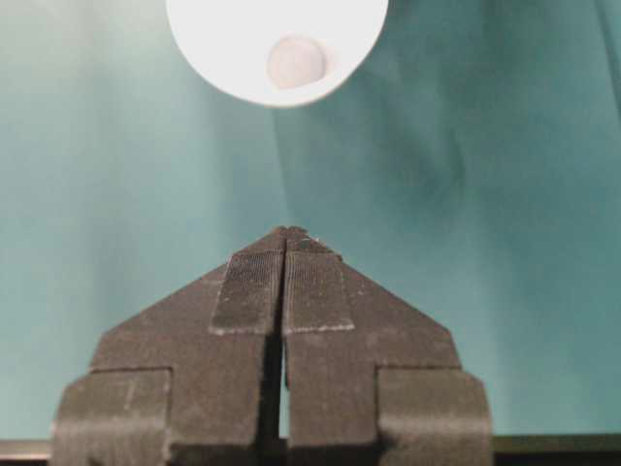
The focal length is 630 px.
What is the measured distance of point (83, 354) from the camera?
0.295m

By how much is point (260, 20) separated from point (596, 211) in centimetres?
17.5

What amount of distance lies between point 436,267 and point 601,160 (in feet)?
0.294

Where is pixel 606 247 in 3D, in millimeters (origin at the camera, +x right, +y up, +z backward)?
(136, -2, -285)

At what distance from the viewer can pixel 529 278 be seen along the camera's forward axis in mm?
286

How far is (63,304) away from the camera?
11.69 inches

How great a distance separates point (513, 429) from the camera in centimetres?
28.2

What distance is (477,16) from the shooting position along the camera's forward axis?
0.967ft

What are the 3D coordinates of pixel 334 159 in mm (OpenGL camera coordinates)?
(13, 38, -294)

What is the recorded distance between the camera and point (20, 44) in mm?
306

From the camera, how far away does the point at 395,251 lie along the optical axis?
0.951 feet

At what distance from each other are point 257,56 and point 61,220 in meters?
0.121

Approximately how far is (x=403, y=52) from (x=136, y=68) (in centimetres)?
12.7

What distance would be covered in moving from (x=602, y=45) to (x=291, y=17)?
0.144 m

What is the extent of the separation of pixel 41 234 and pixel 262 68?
13.1cm

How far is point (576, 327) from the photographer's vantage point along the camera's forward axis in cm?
28.3

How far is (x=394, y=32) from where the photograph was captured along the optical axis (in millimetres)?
297

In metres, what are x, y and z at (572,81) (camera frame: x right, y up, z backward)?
(0.123, 0.074, -0.290)
